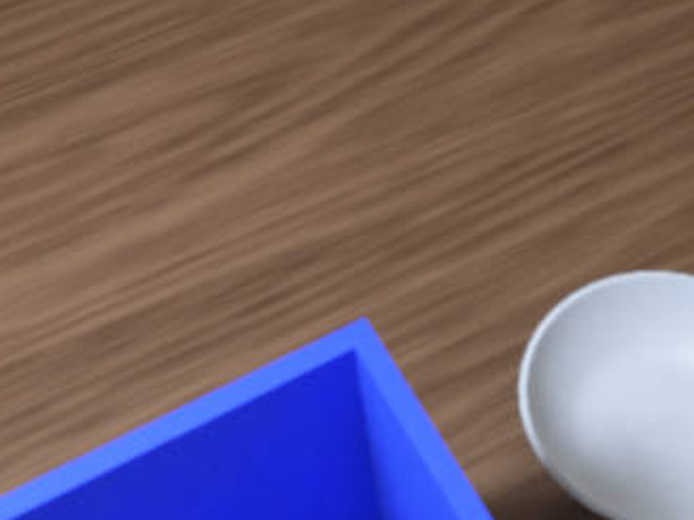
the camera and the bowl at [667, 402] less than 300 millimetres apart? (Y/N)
N
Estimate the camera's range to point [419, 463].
362 millimetres
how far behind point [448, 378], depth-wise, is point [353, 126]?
88 millimetres
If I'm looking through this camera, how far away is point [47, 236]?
623 millimetres
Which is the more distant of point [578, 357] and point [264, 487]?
point [578, 357]
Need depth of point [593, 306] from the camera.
544 millimetres
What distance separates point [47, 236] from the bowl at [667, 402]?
312 millimetres
